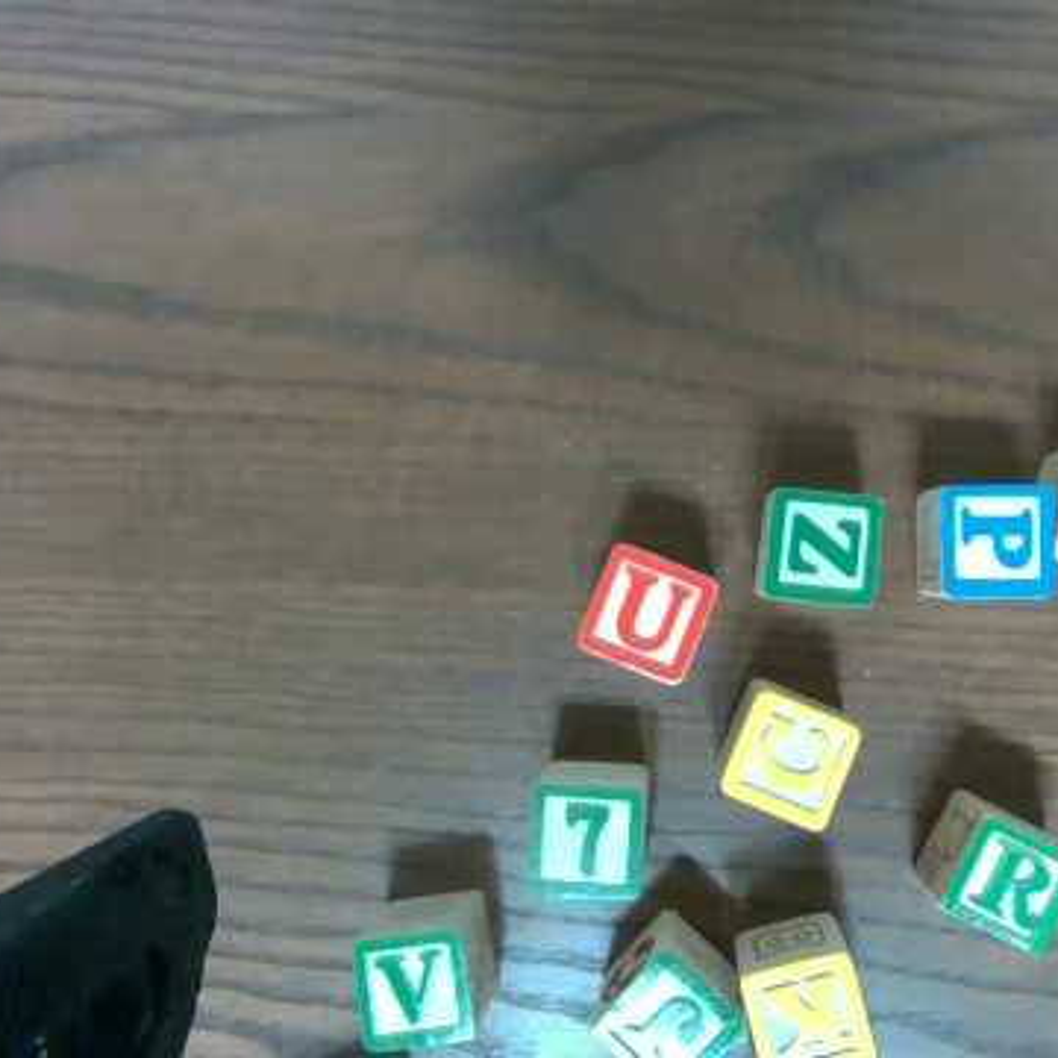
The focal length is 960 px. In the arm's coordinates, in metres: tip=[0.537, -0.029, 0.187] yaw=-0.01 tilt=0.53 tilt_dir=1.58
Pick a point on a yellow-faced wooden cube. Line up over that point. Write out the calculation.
Yellow-faced wooden cube: at (792, 745)
Where the gripper would land: (665, 690)
Gap right in the picture ≈ 0.034 m
Gap up in the picture ≈ -0.012 m
Picture right, in the arm's axes = (cos(yaw), sin(yaw)) = (cos(-0.01), sin(-0.01)) = (1.000, -0.010)
Picture up, in the arm's axes = (-sin(yaw), cos(yaw)) = (0.010, 1.000)
Move = gap right × picture right + gap up × picture up = 0.034 × (1.000, -0.010) + (-0.012) × (0.010, 1.000) = (0.034, -0.012) m
New position = tip + move = (0.537, -0.029) + (0.034, -0.012) = (0.571, -0.041) m
Length of the move = √(0.034² + (-0.012)²) = 0.036 m
Lined up before the move (within 0.02 m)? 0.036 ≥ 0.02, so no
